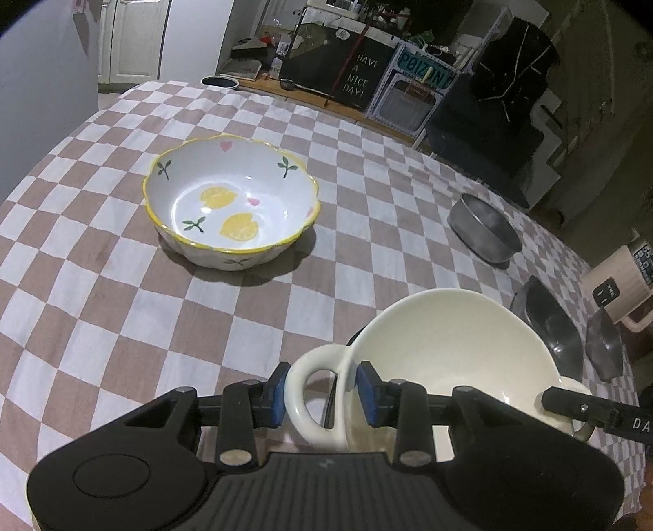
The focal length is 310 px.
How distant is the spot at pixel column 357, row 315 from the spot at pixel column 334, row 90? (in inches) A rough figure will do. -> 76
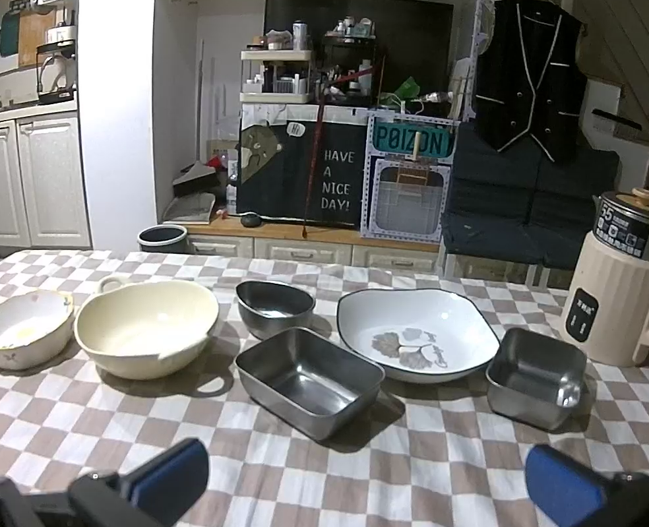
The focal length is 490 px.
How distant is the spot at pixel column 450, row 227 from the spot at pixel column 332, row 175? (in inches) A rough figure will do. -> 24
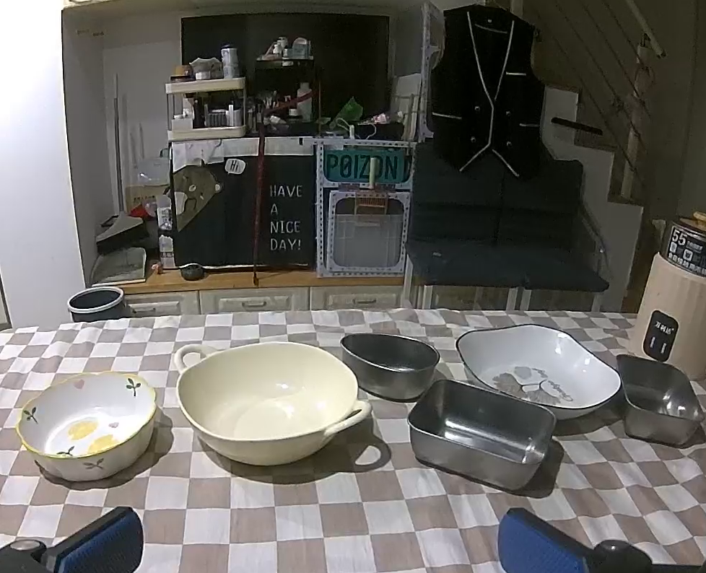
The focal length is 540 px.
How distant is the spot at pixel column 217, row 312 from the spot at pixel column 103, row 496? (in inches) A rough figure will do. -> 77
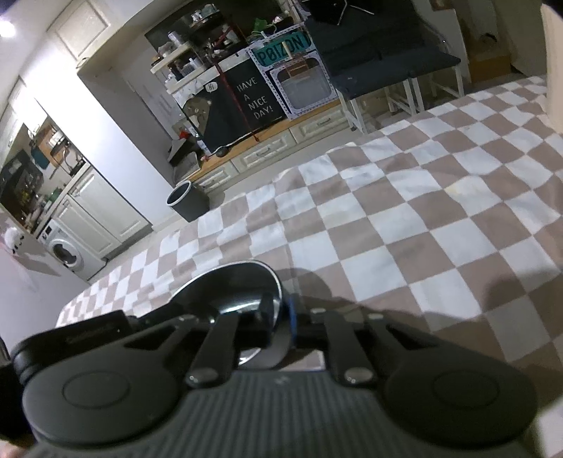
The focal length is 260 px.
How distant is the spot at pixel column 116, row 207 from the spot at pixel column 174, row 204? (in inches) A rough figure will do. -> 29
